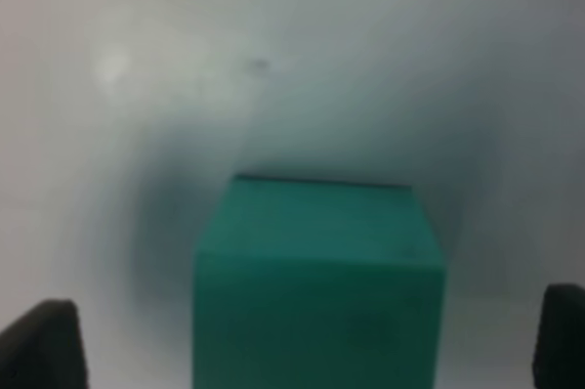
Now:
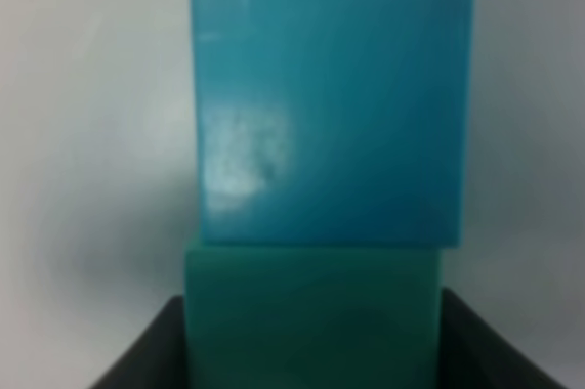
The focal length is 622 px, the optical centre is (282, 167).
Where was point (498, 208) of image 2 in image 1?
out of view
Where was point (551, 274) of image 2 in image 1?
out of view
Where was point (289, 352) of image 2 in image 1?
out of view
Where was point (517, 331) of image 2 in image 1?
on the gripper
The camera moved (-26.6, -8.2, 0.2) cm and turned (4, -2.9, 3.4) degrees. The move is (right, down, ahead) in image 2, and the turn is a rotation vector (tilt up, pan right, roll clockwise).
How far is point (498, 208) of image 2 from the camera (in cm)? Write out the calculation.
Match in image 1: out of view, so can't triangulate
Estimated depth ≈ 13.3 cm
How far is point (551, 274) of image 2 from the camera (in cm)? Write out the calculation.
Match in image 1: out of view, so can't triangulate
Estimated depth ≈ 13.6 cm
